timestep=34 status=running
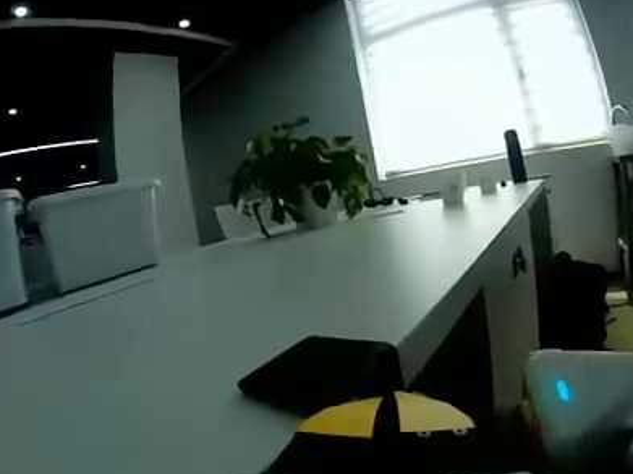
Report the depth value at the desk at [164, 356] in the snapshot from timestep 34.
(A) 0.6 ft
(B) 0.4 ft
A
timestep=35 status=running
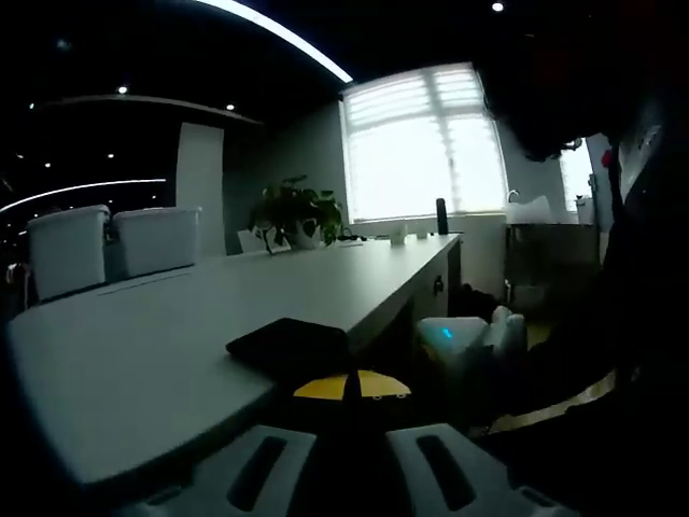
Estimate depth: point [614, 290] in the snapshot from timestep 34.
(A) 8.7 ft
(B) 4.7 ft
B
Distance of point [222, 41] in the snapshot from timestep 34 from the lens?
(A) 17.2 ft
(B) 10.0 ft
B
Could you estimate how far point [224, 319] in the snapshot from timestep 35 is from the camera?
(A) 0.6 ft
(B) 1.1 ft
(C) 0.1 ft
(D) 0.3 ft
A
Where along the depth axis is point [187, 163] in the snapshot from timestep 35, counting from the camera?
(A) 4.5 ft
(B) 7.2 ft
B
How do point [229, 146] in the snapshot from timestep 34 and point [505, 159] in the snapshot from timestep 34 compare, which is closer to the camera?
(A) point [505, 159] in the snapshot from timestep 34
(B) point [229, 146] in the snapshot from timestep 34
A
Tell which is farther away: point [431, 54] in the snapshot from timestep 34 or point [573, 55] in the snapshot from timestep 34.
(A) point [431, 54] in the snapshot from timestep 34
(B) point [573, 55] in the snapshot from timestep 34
A
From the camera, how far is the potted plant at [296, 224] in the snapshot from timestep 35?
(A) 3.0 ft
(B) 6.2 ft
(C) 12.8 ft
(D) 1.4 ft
A
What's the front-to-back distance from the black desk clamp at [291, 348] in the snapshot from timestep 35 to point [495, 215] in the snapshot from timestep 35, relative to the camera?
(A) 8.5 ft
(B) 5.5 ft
B
